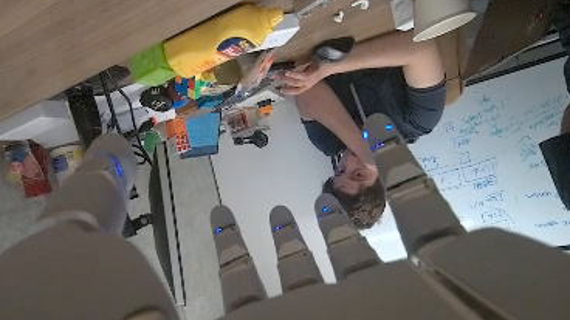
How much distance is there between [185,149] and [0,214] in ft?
2.018

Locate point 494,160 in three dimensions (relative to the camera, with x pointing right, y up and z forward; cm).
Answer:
(95.5, -1.4, 182.4)

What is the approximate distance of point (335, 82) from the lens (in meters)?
1.239

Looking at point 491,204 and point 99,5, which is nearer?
point 99,5

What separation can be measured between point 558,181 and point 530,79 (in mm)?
651

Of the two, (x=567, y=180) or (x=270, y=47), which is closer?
(x=270, y=47)

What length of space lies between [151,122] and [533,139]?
1689mm

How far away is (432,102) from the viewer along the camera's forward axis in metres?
1.183

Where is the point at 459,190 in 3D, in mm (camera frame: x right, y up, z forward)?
(827, -152, 1858)

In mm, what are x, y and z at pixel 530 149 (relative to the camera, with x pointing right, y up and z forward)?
(1080, 30, 1793)

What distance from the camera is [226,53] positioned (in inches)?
22.16

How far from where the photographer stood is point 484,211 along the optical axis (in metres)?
1.840

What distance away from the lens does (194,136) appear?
1.574m

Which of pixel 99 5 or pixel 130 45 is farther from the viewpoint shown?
pixel 130 45

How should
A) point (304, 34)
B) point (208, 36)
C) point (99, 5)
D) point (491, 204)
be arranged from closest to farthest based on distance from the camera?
point (99, 5), point (208, 36), point (304, 34), point (491, 204)

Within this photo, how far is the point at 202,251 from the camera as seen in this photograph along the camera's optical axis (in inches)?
77.65

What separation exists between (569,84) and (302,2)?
3.643ft

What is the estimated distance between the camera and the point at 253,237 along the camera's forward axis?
2.329m

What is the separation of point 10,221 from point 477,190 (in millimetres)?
1962

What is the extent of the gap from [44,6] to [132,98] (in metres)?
0.511

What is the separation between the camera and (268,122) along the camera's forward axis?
2.278 m

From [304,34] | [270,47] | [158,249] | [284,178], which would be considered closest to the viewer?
[270,47]

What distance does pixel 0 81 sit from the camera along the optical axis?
41.2 centimetres
